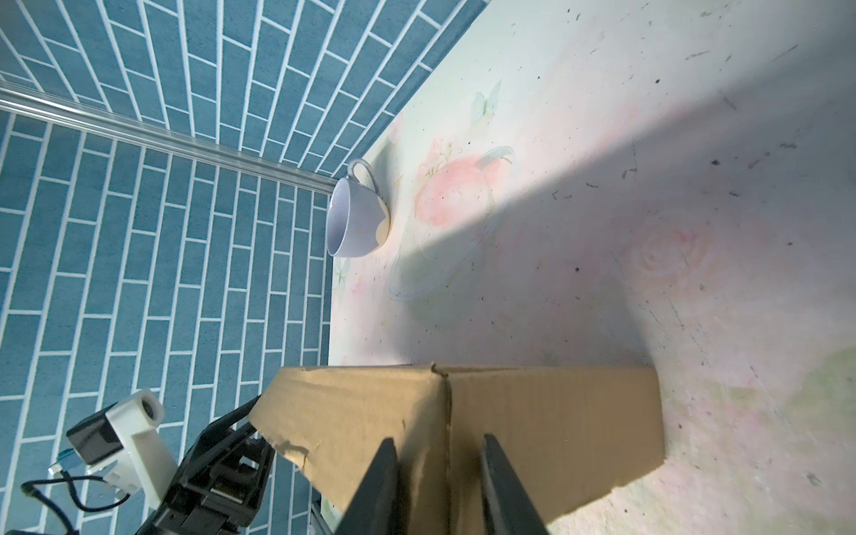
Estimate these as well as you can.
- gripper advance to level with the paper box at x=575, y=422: 2 cm
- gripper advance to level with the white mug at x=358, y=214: 38 cm
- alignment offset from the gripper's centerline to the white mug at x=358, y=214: left 12 cm, down 4 cm
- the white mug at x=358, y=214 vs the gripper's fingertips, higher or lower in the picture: higher
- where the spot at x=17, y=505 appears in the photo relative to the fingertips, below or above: below
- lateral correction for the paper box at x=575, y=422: right
